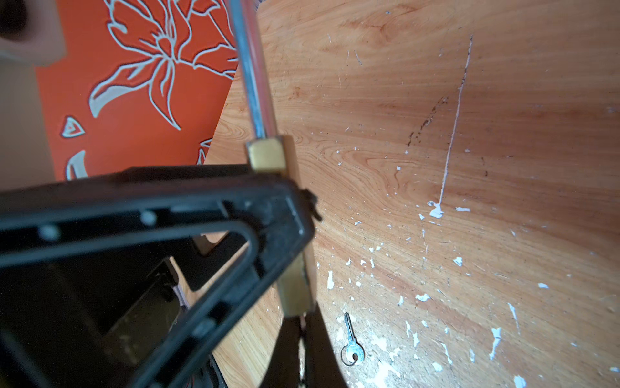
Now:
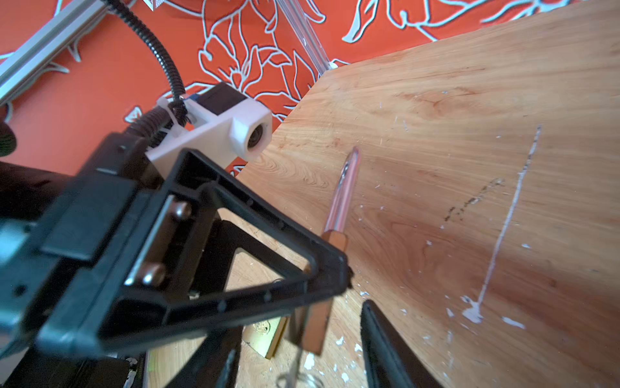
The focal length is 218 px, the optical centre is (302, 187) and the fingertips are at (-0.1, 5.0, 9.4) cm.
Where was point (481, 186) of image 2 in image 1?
[431, 107]
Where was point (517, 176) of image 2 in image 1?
[457, 91]
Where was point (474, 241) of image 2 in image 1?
[431, 157]
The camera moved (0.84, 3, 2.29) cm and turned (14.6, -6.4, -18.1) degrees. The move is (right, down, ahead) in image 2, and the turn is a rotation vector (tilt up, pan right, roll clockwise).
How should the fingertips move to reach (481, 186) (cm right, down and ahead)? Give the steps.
Match in image 1: (431, 107)
Lens distortion: small, but non-square pixels can throw off triangulation
Estimated depth ~ 20.1 cm
Right of the camera = (x - centre x) * depth / focal length = (481 - 302) * 20.1 / 218 = 16.5 cm
Down from the camera = (y - centre y) * depth / focal length = (186 - 187) * 20.1 / 218 = -0.1 cm
Offset = (right, down, depth) - fingertips = (16.5, -0.1, 20.1) - (-0.1, 5.0, 9.4) = (16.6, -5.1, 10.7) cm
Would closing now pinch that exact spot? no
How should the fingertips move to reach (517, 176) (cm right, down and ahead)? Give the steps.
Match in image 1: (457, 91)
Lens distortion: small, but non-square pixels can throw off triangulation
Estimated depth ~ 18.8 cm
Right of the camera = (x - centre x) * depth / focal length = (517 - 302) * 18.8 / 218 = 18.5 cm
Down from the camera = (y - centre y) * depth / focal length = (176 - 187) * 18.8 / 218 = -0.9 cm
Offset = (right, down, depth) - fingertips = (18.5, -0.9, 18.8) - (-0.1, 5.0, 9.4) = (18.6, -5.9, 9.4) cm
Would closing now pinch that exact spot? no
